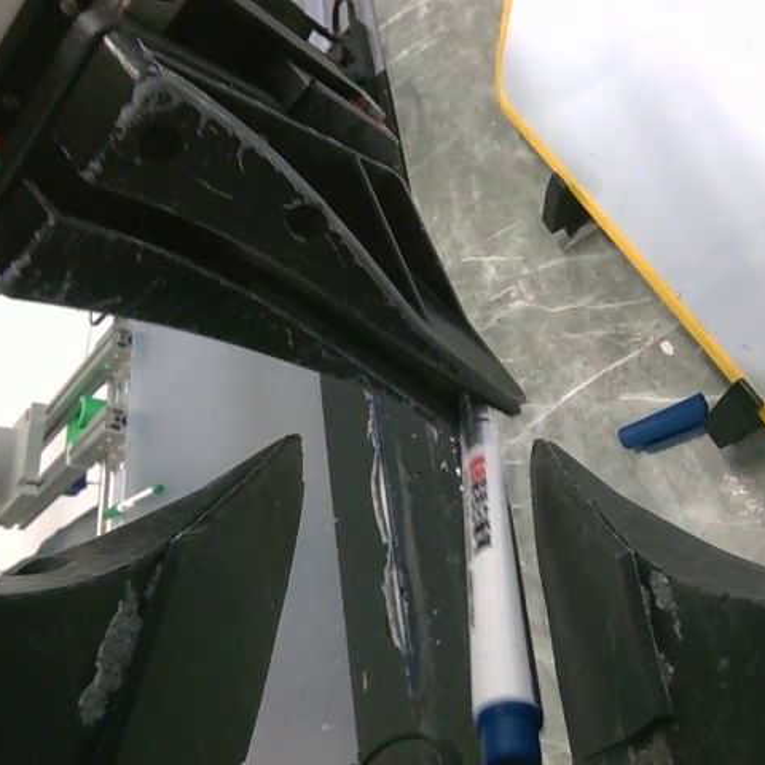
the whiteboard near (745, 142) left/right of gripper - right
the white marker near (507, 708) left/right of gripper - right
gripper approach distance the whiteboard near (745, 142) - 12.4 centimeters
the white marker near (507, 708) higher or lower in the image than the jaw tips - lower
